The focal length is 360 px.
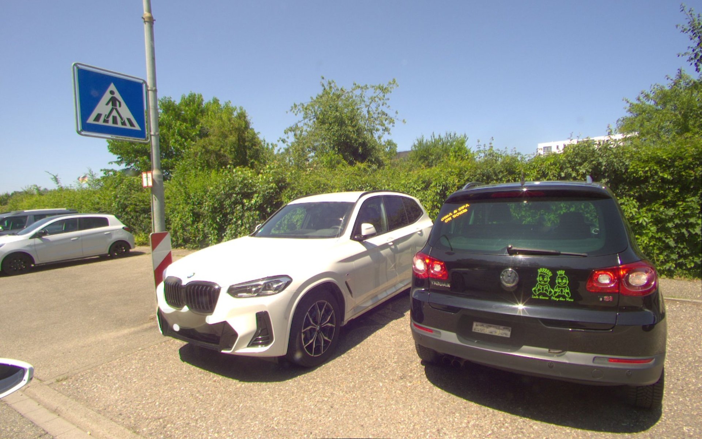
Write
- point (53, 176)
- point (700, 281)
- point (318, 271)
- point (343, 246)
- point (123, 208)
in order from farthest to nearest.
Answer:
point (53, 176) → point (123, 208) → point (700, 281) → point (343, 246) → point (318, 271)

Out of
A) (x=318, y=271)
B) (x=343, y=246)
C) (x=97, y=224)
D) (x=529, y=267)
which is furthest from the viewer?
(x=97, y=224)

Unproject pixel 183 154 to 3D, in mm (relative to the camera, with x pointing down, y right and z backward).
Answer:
(-4813, -11645, -24915)

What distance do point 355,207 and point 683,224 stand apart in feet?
18.6

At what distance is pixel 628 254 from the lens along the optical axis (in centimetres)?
215

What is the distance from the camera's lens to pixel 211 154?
1612 cm

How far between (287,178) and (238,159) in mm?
6719

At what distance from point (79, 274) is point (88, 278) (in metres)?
0.86

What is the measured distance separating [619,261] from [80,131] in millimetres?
5452

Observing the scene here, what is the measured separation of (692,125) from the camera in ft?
26.1

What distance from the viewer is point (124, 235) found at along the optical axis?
11640 mm

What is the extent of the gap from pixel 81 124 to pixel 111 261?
789 cm

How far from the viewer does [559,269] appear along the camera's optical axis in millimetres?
2240

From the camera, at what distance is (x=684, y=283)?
625 cm

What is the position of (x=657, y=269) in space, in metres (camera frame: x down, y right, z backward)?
(0.26, 1.92, -2.26)

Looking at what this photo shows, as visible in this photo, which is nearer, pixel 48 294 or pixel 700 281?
pixel 700 281

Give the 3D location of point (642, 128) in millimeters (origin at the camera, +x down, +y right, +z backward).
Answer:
(-2404, 7456, -9206)

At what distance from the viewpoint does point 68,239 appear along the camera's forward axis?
10458 millimetres

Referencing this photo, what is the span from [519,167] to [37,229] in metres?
12.5

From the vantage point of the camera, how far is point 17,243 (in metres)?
9.60

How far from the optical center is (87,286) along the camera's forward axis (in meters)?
7.57

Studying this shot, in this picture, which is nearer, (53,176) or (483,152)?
(483,152)

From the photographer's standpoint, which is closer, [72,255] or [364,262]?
[364,262]
